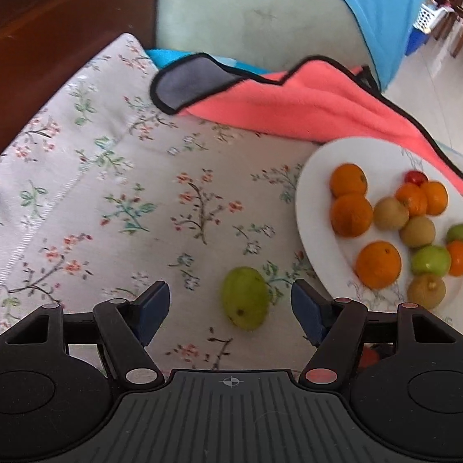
- Turning the image 90 degrees clockwise, in which half would the dark red-brown wooden headboard at pixel (x=5, y=36) land, top or bottom?
= top
- To make the centring error on the floral-printed cloth at pixel (x=133, y=192) worse, should the camera be rotated right or left?
= right
- A hand reaching in from which edge of the photo is less likely to knock the round white plate at pixel (x=313, y=192), left or right?
= left
